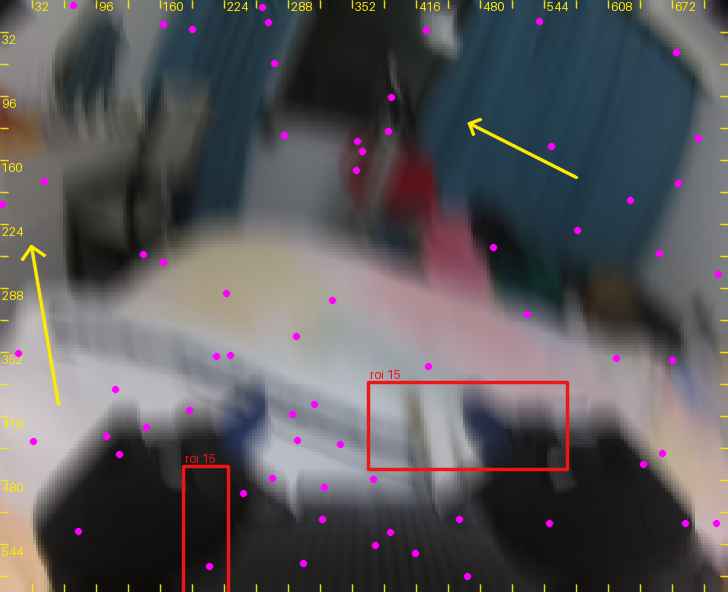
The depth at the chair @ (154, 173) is 99 cm.
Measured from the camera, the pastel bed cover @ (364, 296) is 63 cm away.
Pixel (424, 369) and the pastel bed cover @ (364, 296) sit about 19 cm from each other.
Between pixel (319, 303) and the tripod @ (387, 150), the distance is 84 cm.
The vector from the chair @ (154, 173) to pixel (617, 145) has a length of 232 cm.
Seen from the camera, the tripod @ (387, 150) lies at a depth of 114 cm.
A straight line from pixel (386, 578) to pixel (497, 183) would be 191 cm long.
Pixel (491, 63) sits 125 cm from the camera.
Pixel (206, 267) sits 56 cm from the camera.
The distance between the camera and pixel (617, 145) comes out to 137 cm.
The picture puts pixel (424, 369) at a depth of 52 cm.
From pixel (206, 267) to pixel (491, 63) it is 164 cm.
